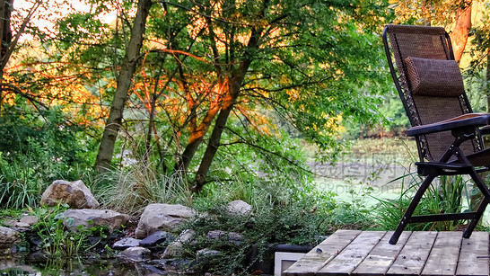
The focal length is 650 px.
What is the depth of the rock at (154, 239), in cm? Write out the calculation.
Endpoints: (141, 246), (168, 233)
Actual size ≈ 27.5 cm
Size in pixels = √((168 - 141)² + (246 - 233)²) = 30 px
Depth = focal length · actual size / size in pixels = 650 · 27.5 / 30 = 595.8 cm
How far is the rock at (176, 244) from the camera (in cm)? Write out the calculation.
Endpoints: (190, 229), (165, 258)
Actual size ≈ 32.9 cm
Size in pixels = √((190 - 165)² + (258 - 229)²) = 38 px
Depth = focal length · actual size / size in pixels = 650 · 32.9 / 38 = 562.8 cm
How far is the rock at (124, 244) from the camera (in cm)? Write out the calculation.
Endpoints: (111, 247), (140, 240)
Actual size ≈ 26.7 cm
Size in pixels = √((140 - 111)² + (247 - 240)²) = 30 px
Depth = focal length · actual size / size in pixels = 650 · 26.7 / 30 = 578.5 cm
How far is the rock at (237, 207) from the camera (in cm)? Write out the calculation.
Endpoints: (226, 207), (252, 210)
Actual size ≈ 24.1 cm
Size in pixels = √((252 - 226)² + (210 - 207)²) = 26 px
Depth = focal length · actual size / size in pixels = 650 · 24.1 / 26 = 602.5 cm
